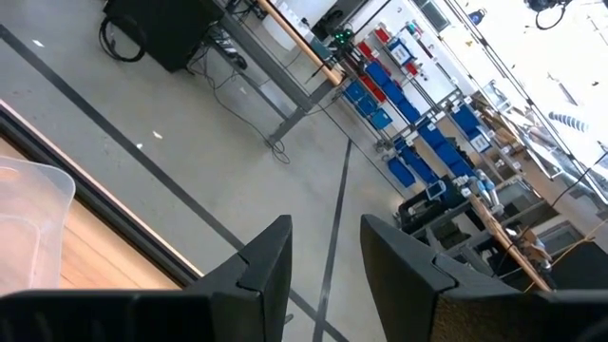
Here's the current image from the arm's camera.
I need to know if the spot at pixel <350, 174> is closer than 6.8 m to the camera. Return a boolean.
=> True
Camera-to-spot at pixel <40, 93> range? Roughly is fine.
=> 1.4 m
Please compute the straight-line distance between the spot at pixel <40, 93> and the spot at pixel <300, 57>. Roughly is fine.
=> 1.8 m
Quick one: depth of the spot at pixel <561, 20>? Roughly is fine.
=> 3.7 m
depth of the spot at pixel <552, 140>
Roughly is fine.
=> 4.3 m
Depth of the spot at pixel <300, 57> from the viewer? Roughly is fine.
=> 2.6 m
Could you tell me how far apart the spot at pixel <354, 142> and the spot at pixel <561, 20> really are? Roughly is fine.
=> 2.9 m
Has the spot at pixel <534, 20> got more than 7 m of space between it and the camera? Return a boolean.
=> False
